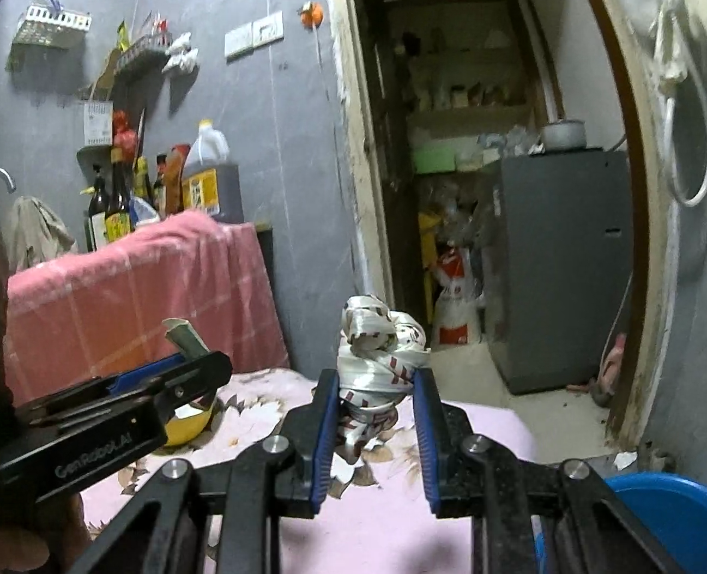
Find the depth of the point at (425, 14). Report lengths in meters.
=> Looks like 1.560 m.
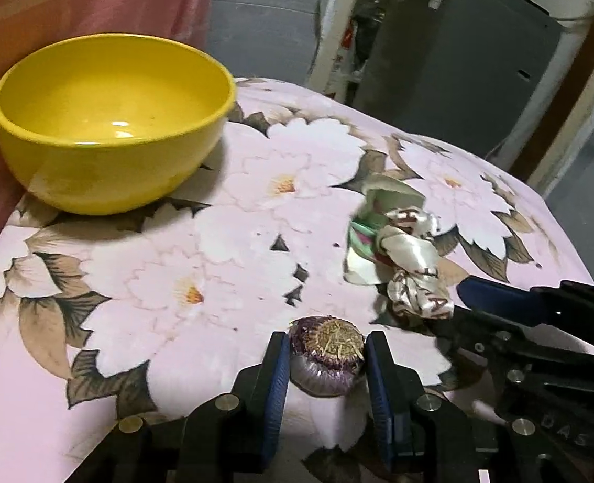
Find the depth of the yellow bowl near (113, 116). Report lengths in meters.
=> Looks like 0.190 m.
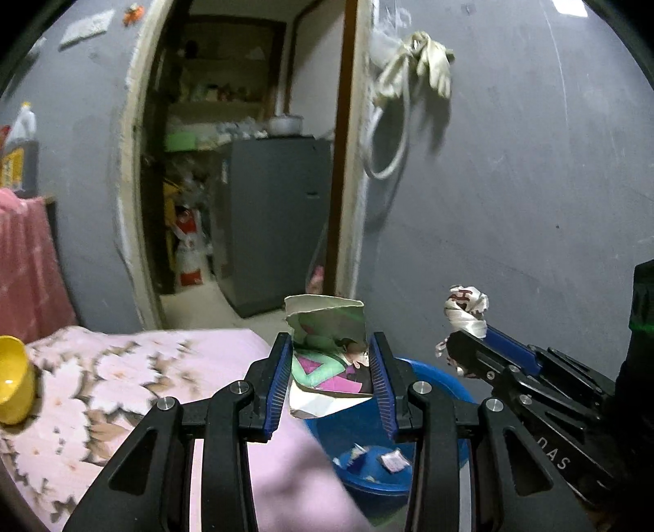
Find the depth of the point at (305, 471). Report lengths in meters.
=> Looks like 0.170 m.
